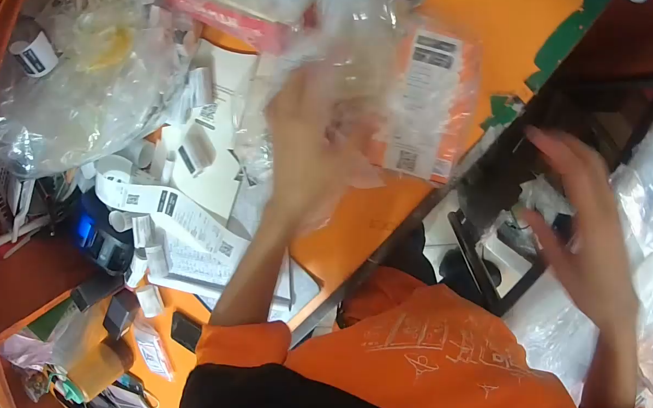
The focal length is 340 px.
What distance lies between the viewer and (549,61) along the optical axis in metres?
0.349

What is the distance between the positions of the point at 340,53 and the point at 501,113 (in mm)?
241

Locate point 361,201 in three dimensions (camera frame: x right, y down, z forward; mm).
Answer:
(47, -4, 457)

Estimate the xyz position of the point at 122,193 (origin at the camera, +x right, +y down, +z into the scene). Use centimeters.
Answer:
(-32.6, -1.3, 46.2)

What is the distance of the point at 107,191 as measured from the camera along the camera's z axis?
0.453 meters

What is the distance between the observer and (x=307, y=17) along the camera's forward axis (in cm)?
30.4

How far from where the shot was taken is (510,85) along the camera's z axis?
36.8 centimetres

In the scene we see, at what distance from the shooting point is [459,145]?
35.0 cm

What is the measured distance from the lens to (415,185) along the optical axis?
43.9 cm

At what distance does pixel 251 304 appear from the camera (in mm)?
364

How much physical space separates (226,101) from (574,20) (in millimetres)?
523

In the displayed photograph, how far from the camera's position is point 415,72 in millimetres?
336

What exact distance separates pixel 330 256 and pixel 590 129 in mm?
833

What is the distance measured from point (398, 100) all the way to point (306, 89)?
0.371ft

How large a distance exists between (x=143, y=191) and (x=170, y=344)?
1.106ft

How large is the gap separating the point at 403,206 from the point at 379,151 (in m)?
0.117

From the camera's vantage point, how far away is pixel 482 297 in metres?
0.586

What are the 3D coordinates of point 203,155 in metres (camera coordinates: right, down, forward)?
(-0.191, -0.073, 0.491)
